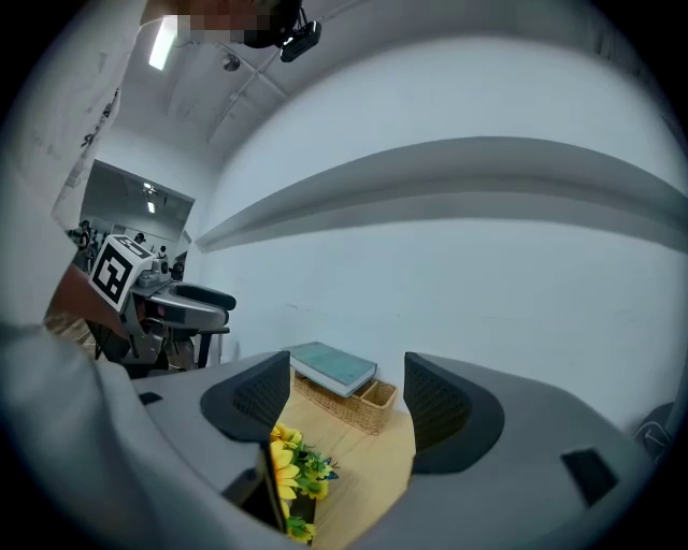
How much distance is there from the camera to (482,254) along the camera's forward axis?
1.191ft

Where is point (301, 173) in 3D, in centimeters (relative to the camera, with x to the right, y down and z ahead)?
(-17.3, -40.4, 59.4)

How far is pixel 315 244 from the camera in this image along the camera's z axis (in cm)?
69.3

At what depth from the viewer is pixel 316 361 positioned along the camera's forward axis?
16.37 inches

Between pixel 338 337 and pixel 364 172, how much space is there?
57.9cm

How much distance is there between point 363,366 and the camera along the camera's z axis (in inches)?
16.68

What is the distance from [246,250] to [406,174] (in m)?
1.09

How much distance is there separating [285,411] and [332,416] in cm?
12.6

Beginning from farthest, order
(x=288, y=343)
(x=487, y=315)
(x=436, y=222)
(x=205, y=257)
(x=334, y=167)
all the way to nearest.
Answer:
(x=205, y=257) > (x=288, y=343) > (x=334, y=167) > (x=436, y=222) > (x=487, y=315)

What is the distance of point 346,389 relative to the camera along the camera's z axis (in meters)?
0.32

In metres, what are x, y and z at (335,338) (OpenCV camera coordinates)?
(-0.028, 0.236, 0.555)

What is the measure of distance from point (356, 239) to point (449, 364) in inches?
21.58

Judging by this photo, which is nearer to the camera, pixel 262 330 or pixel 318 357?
pixel 318 357

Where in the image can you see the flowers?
[285, 463]

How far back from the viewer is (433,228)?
0.45 meters

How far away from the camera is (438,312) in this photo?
1.322 ft

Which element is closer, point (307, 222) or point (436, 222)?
point (436, 222)

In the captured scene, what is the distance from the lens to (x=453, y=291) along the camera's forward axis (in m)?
0.39
